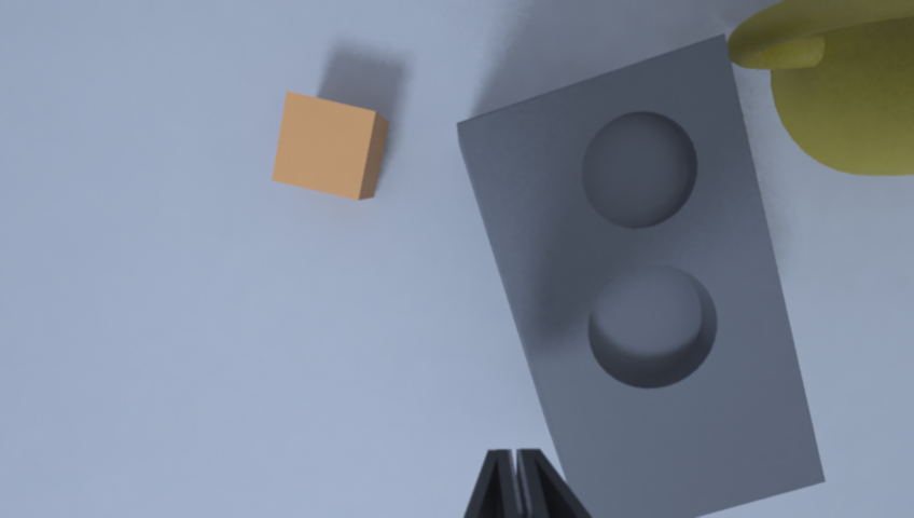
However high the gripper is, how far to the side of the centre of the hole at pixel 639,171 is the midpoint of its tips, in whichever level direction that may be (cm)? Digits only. 6.8
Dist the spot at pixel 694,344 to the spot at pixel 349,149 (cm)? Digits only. 11.7
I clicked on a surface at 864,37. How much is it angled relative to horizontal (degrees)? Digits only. 90
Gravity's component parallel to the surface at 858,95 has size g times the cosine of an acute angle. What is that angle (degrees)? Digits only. 0
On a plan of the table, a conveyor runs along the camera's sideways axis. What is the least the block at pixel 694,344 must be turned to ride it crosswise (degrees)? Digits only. 22
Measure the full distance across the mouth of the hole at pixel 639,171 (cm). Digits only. 2.8
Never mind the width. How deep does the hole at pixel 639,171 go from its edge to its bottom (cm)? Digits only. 0.5
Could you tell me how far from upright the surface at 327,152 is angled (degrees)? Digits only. 90
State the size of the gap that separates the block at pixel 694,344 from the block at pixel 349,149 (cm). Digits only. 2.7
